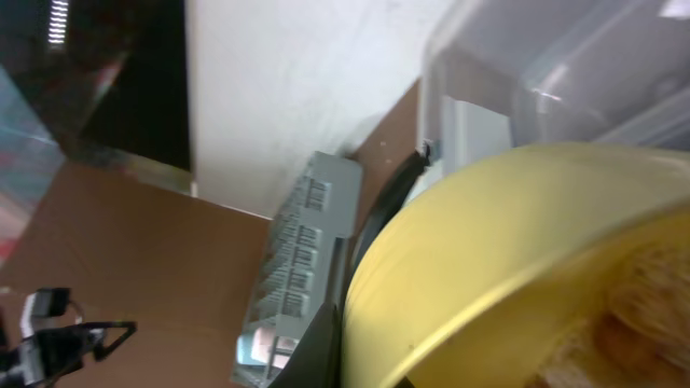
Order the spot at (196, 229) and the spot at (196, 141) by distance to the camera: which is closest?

spot at (196, 141)

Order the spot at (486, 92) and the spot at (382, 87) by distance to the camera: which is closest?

spot at (486, 92)

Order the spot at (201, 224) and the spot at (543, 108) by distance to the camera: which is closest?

spot at (543, 108)

